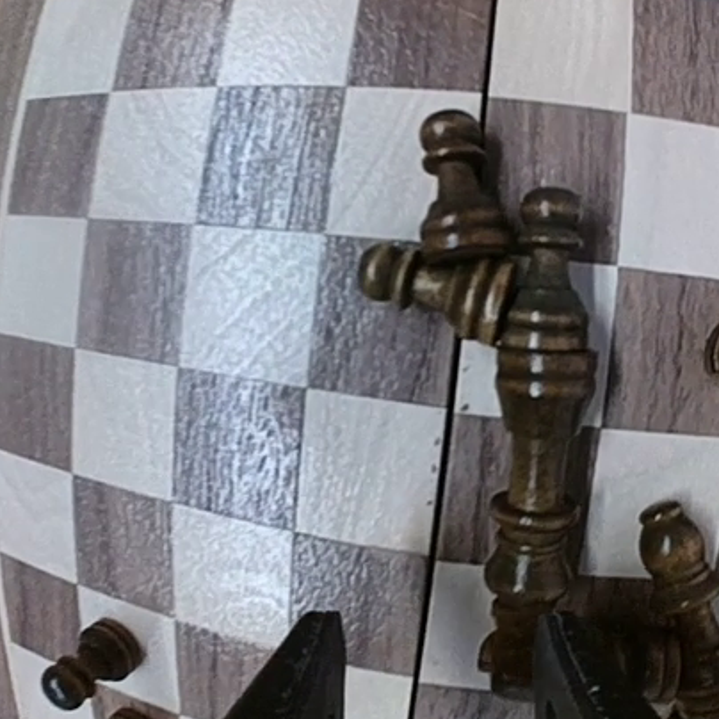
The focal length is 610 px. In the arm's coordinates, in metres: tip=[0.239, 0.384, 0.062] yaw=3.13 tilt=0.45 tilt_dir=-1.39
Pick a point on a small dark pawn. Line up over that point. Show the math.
Small dark pawn: pixel (465, 226)
Going straight down, the gripper lands at: (448, 594)
Error right in the image ≈ 0.005 m
Error up in the image ≈ 0.070 m
Image right, in the arm's axes = (cos(yaw), sin(yaw)) = (cos(3.13), sin(3.13)) = (-1.000, 0.012)
Image up, in the arm's axes = (-sin(yaw), cos(yaw)) = (-0.012, -1.000)
Move = error right * image right + error up * image up = 0.005 * (-1.000, 0.012) + 0.070 * (-0.012, -1.000) = (-0.006, -0.070) m
New position = tip + move = (0.239, 0.384) + (-0.006, -0.070) = (0.233, 0.314) m
Length of the move = sqrt((-0.006)^2 + (-0.070)^2) = 0.070 m
Lined up to begin with (within 0.02 m)? 0.070 >= 0.02, so no
